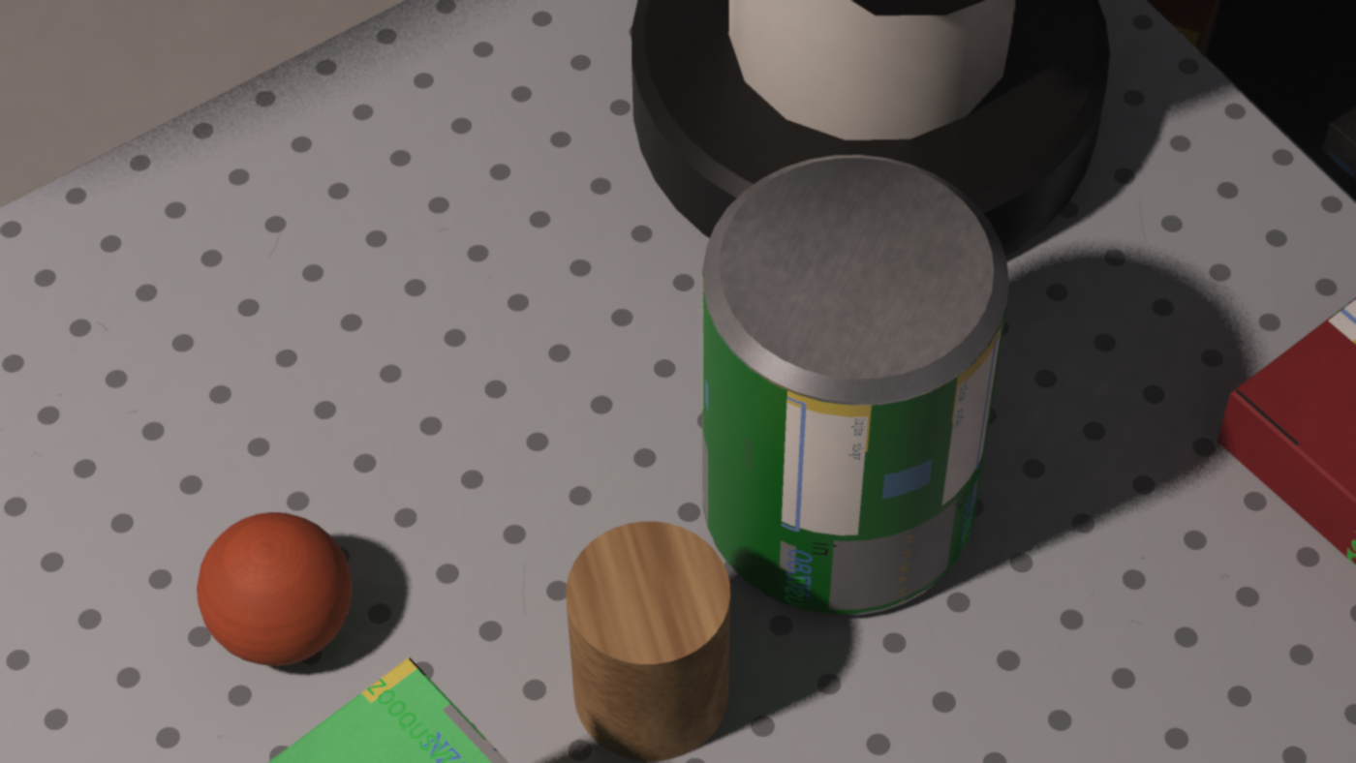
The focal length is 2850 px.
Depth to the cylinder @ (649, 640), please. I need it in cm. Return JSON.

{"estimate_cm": 69.4}

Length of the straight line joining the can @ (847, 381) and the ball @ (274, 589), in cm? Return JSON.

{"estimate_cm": 16.0}

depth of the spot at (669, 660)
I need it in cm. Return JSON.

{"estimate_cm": 69.1}

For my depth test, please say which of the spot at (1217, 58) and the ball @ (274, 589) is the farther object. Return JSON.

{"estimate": "spot at (1217, 58)"}

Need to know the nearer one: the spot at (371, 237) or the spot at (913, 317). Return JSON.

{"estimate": "spot at (913, 317)"}

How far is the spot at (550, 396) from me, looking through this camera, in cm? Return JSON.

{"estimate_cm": 79.7}

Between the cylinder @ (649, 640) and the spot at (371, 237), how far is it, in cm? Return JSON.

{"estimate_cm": 18.9}

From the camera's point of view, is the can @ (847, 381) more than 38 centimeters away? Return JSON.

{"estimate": true}

